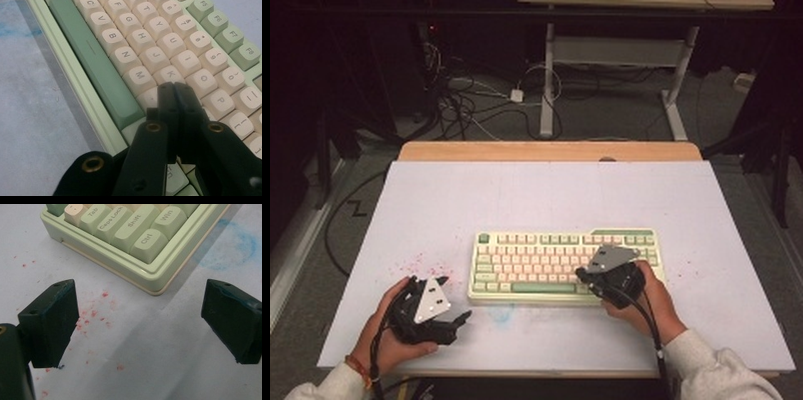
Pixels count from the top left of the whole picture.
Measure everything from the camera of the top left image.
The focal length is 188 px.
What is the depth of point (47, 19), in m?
0.142
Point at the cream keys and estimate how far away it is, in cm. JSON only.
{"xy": [160, 54], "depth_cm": 13.5}
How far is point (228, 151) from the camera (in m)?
0.061
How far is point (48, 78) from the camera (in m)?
0.141
